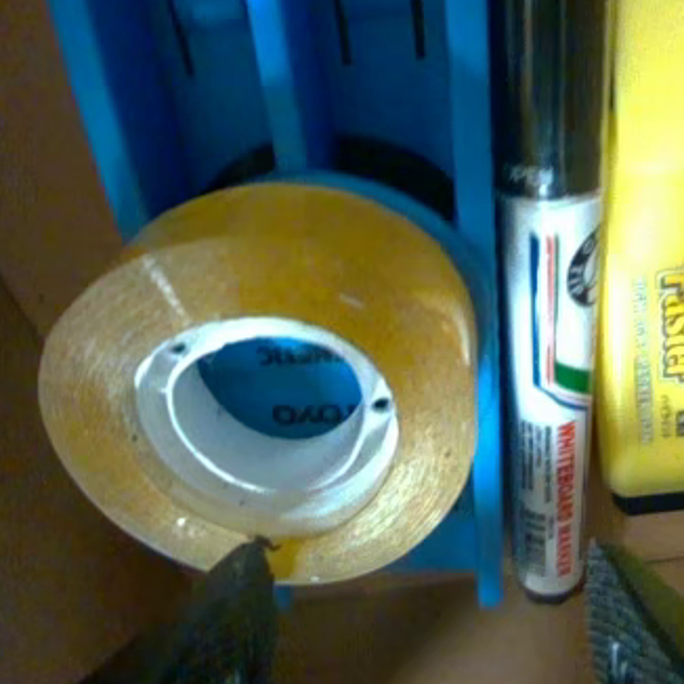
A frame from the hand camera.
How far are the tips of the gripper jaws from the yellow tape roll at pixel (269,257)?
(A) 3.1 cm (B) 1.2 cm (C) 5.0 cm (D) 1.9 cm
(C) 5.0 cm
